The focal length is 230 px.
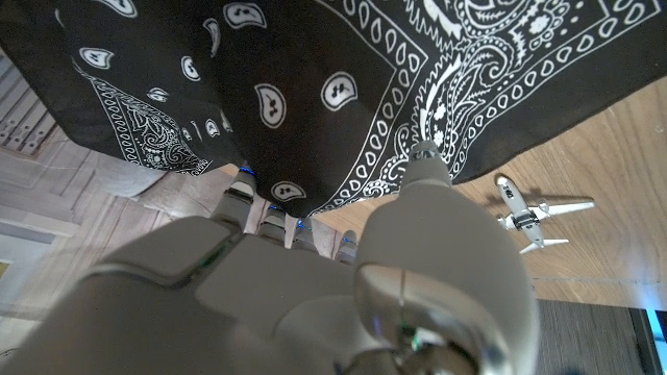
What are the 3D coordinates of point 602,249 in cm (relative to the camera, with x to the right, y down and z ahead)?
(40.0, 7.5, 34.9)

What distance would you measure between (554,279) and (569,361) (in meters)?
1.453

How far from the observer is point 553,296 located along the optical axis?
2.008ft

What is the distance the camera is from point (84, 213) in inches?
13.17

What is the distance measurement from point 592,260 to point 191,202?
0.694 meters

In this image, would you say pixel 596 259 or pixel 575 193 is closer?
pixel 575 193

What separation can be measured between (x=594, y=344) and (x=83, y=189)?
2268mm

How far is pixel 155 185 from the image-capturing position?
387 mm

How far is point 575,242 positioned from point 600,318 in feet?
5.607

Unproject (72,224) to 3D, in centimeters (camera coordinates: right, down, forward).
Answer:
(-37.4, 3.7, 32.6)

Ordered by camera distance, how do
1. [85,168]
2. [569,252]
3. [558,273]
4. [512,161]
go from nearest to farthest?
1. [512,161]
2. [85,168]
3. [569,252]
4. [558,273]

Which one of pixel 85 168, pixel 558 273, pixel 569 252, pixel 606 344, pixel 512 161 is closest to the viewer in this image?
pixel 512 161

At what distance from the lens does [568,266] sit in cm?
43.1

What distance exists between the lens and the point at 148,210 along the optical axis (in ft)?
1.236

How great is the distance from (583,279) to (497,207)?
350 mm

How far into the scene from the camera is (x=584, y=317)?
1.422 meters

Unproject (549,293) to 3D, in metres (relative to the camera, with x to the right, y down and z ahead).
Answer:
(0.547, 0.233, 0.597)

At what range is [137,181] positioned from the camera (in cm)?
37.4

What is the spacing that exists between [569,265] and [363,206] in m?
0.393

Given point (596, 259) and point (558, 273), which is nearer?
point (596, 259)

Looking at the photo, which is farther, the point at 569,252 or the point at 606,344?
the point at 606,344

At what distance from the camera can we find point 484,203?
0.318 meters

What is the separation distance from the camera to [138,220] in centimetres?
36.8
